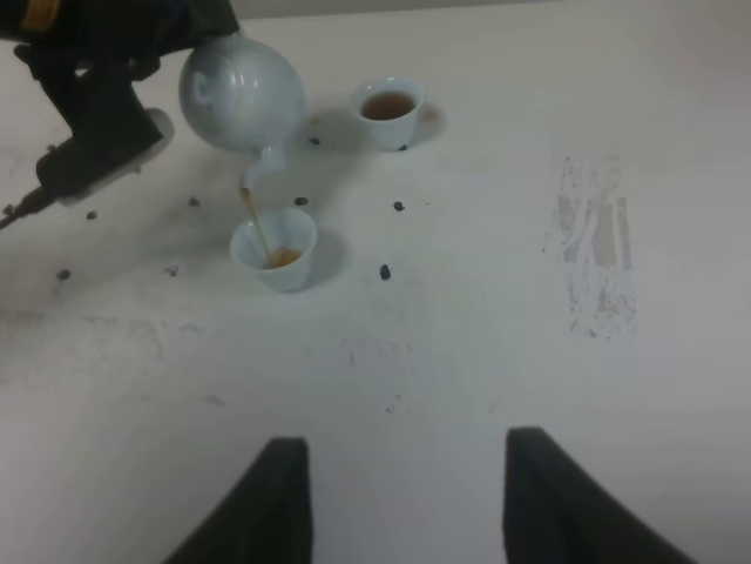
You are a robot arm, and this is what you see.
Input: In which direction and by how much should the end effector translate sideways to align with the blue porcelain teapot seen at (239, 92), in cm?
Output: left 7.9 cm
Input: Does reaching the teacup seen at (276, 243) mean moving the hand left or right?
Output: left
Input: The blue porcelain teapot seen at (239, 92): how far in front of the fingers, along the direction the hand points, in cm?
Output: approx. 31.2 cm
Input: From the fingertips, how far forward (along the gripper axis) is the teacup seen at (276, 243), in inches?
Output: approx. 14.4 in
